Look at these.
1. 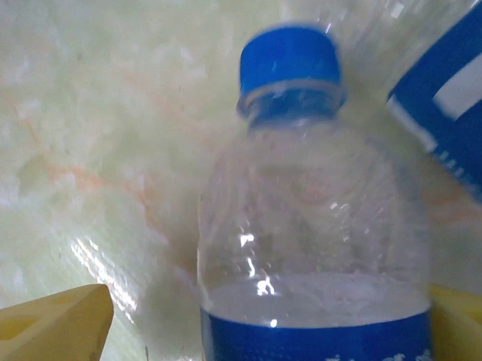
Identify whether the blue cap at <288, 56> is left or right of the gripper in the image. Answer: Right
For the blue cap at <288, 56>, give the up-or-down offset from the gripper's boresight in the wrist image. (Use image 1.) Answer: Up by 6.9 centimetres
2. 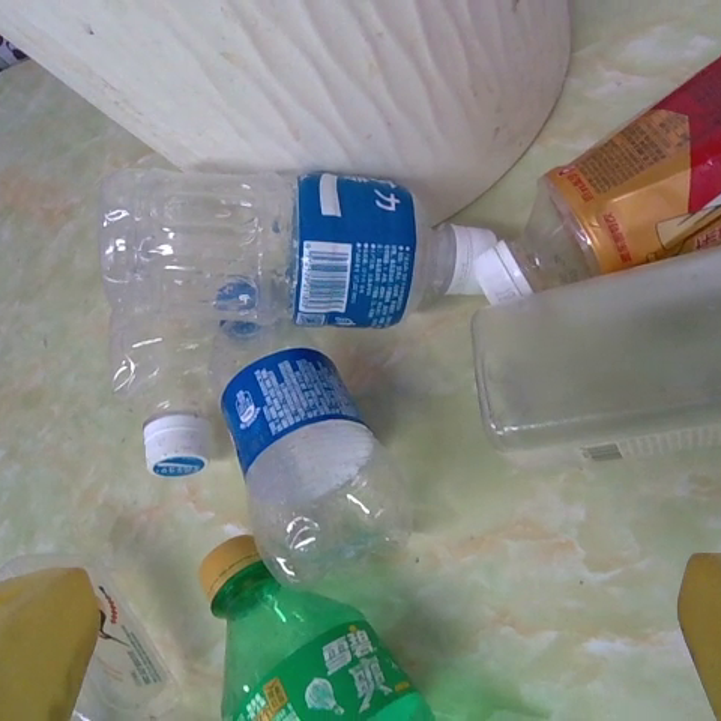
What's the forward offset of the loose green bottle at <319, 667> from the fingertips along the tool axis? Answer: 6.1 centimetres
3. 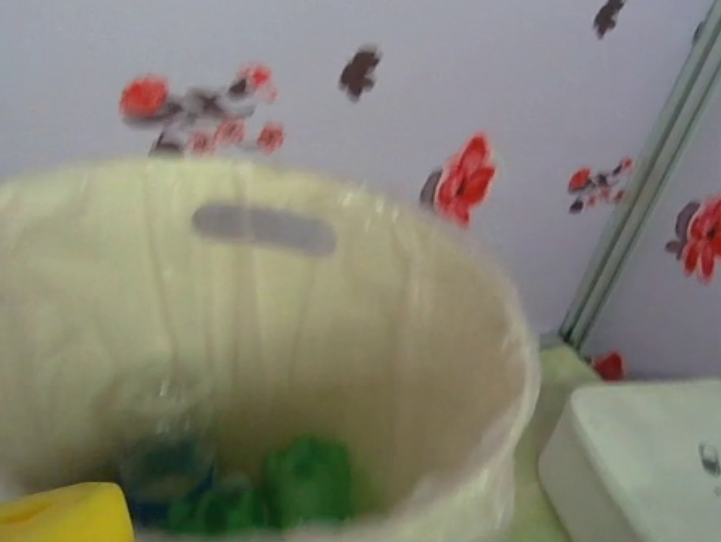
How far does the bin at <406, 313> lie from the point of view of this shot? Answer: 39.2 centimetres
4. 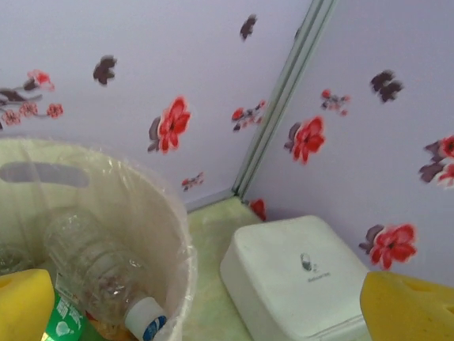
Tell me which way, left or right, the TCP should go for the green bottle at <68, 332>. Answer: Left
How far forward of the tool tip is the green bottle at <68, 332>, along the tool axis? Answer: 6.5 centimetres
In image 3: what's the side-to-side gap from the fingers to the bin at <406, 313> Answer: Left by 2.5 centimetres
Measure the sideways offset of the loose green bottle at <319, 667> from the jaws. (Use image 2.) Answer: Left by 2.0 centimetres
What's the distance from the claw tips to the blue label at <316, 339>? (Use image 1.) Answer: 3.9 centimetres
